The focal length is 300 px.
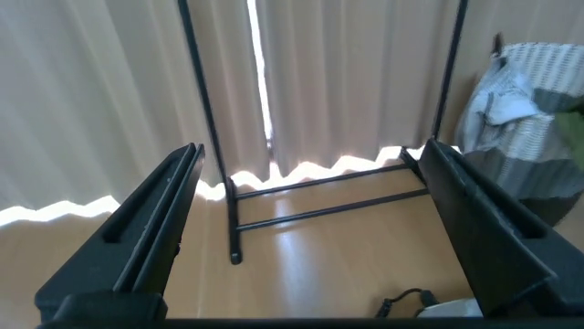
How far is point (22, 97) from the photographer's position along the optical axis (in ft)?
3.033

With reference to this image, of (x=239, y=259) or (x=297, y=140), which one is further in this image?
(x=297, y=140)

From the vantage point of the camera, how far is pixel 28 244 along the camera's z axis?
42.55 inches

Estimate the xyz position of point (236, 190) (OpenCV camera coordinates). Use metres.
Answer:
(-0.218, 0.107, 1.218)

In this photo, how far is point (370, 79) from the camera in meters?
1.075

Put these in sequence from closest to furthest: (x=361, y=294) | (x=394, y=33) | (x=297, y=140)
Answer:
(x=361, y=294), (x=394, y=33), (x=297, y=140)

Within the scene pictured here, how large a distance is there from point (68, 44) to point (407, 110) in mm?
1178

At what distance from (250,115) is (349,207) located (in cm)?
48.9

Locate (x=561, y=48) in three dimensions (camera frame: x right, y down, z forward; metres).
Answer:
(0.893, -0.380, 0.982)

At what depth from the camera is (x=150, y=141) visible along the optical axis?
41.78 inches

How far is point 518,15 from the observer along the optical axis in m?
1.041

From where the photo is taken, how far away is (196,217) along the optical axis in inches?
43.93

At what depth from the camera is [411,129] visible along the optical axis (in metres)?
1.250

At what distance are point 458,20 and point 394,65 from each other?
26.6 cm

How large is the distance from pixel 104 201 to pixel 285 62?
2.952ft

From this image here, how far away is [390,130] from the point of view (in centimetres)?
125.2

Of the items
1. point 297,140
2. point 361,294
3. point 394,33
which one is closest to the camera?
point 361,294

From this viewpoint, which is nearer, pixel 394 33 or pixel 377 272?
pixel 377 272

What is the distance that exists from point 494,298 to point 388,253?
33.54 inches

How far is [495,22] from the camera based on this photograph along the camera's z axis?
1.036 m

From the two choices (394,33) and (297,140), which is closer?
(394,33)

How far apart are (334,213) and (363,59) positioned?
1.804ft

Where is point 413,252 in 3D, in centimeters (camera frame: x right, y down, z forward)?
(37.8, 27.1, 91.5)
